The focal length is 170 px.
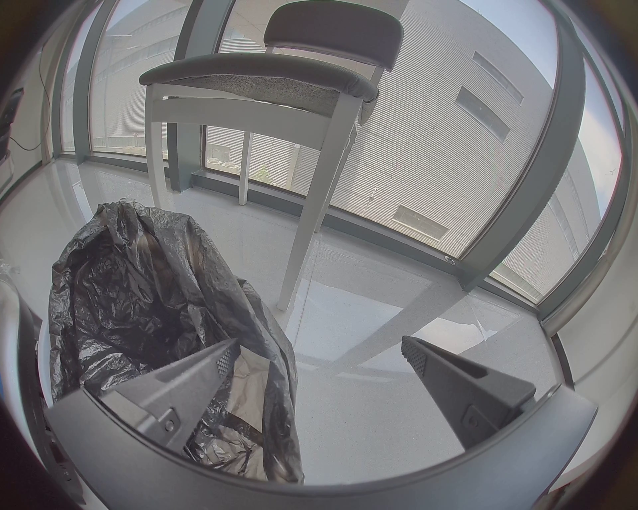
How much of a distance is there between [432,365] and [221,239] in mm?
584

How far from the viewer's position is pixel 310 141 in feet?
0.591

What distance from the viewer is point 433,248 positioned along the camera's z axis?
78.9 cm

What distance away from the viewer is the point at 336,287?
51.4cm

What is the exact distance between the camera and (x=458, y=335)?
498 mm

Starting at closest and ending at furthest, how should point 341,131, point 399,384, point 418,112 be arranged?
point 341,131
point 399,384
point 418,112

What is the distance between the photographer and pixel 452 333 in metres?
0.501

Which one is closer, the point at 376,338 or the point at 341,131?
the point at 341,131

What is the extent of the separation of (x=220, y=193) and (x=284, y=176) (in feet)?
0.978

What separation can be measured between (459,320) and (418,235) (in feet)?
1.437

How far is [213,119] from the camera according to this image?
0.169 m

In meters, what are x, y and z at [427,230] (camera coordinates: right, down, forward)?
(0.533, -0.120, 0.756)

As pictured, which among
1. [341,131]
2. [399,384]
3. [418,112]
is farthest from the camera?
[418,112]

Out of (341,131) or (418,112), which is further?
(418,112)

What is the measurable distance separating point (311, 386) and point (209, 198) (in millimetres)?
759

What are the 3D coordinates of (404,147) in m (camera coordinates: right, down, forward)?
(0.333, -0.415, 0.554)

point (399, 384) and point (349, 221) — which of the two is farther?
point (349, 221)

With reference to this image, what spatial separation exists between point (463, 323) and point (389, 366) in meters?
0.457

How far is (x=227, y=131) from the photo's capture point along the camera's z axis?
58.4cm

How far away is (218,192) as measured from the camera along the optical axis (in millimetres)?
681

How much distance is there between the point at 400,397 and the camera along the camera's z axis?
12.23 inches

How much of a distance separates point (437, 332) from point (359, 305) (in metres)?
0.309

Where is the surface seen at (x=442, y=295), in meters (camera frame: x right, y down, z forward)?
(0.545, 0.178, 0.644)
